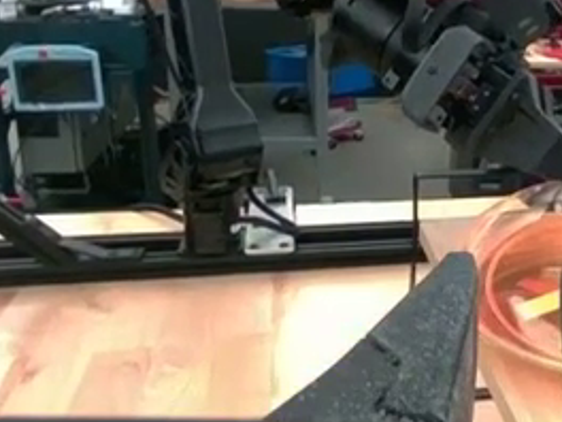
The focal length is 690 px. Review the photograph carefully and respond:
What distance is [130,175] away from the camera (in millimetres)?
2969

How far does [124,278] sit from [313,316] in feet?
0.650

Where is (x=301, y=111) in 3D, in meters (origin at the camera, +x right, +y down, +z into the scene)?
(0.107, -0.478, 3.362)

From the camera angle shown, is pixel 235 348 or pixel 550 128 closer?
pixel 550 128

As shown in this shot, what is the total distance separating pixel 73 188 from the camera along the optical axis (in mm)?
2902

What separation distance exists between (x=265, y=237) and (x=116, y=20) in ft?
6.710

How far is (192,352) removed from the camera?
1.945 ft

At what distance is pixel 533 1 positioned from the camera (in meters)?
0.405

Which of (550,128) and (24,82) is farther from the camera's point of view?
(24,82)

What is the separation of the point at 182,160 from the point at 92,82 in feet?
6.581

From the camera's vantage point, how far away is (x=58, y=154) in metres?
2.810

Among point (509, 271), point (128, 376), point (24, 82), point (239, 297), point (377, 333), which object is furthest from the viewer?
point (24, 82)

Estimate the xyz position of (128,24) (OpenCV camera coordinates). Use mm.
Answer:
(-522, -665, 2583)

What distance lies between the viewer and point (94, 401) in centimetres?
54.2

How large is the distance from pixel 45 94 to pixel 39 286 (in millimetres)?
2027

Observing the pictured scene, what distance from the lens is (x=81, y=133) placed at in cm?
280.1

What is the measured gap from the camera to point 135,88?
2.762 m

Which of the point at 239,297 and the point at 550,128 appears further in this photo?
the point at 239,297

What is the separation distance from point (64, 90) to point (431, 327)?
266.2 cm

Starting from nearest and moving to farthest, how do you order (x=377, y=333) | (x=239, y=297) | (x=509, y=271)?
1. (x=377, y=333)
2. (x=509, y=271)
3. (x=239, y=297)

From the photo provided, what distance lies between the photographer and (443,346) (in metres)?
0.073

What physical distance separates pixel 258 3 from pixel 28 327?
218.8cm

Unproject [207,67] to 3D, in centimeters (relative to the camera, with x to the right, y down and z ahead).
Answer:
(-6.5, -13.6, 67.1)
